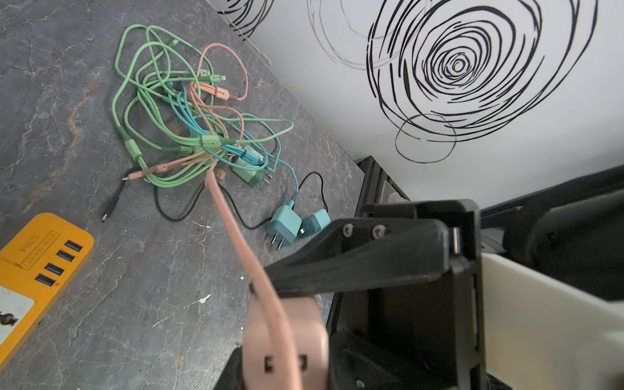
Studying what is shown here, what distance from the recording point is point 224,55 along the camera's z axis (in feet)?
1.52

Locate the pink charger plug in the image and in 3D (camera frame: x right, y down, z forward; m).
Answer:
(312, 338), at (0.000, 0.039, 0.075)

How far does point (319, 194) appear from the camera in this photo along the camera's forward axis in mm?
500

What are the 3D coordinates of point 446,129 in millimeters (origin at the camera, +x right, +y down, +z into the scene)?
(273, -124, 579)

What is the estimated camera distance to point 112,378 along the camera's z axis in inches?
8.59

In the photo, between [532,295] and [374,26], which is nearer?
[532,295]

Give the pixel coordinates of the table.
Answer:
(15, 92)

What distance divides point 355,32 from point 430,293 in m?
0.50

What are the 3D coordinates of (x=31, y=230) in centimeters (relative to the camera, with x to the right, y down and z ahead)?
(-23.5, 2.7, 19.7)

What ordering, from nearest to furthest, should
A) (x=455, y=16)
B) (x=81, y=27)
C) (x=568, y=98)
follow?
(x=81, y=27) → (x=455, y=16) → (x=568, y=98)

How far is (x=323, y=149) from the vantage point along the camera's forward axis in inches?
22.03

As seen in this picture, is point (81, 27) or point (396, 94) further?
point (396, 94)

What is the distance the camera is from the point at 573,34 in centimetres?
44.1

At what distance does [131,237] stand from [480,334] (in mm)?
311

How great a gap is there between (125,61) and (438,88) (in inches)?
20.55

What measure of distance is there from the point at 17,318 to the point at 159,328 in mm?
112

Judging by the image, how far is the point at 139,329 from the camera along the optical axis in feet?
0.81

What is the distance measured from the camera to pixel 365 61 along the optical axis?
537 mm

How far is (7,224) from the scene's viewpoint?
8.20 inches
